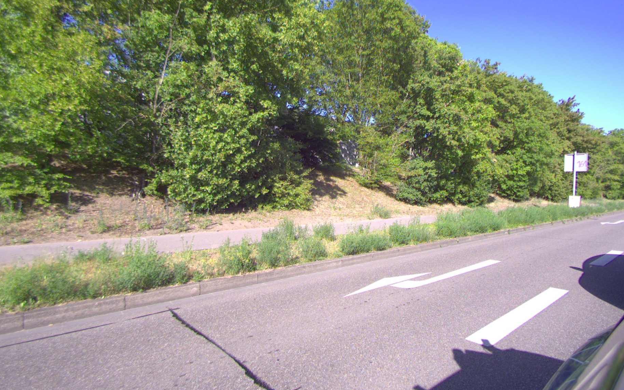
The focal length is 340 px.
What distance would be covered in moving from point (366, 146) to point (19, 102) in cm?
1573

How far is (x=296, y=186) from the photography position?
1319cm

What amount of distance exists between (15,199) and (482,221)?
1345cm

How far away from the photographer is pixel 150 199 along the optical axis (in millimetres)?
10311

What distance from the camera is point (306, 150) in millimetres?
18107

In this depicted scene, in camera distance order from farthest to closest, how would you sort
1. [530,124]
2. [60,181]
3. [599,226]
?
[530,124] > [599,226] > [60,181]

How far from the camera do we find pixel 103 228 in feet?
26.3

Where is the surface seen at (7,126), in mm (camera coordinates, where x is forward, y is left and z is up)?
(8448, 7703, 1654)

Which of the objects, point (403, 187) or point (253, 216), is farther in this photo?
point (403, 187)

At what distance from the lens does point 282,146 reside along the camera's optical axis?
527 inches

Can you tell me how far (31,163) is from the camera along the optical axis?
29.6 ft

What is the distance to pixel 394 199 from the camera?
18.1 metres

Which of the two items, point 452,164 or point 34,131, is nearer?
point 34,131

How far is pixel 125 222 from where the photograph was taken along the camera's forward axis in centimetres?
876

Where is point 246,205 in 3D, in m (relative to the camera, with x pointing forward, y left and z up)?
(12.03, 2.32, -0.38)

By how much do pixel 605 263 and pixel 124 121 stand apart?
1174 cm

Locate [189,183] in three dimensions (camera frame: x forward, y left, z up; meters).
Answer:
(10.66, 3.87, 0.36)

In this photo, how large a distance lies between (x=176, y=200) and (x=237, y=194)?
2402mm

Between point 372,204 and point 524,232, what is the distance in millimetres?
6184

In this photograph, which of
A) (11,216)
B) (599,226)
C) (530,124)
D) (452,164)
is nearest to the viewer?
(11,216)

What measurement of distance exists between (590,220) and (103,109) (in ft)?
78.3

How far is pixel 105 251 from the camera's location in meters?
5.75

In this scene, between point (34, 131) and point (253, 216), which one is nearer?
point (34, 131)
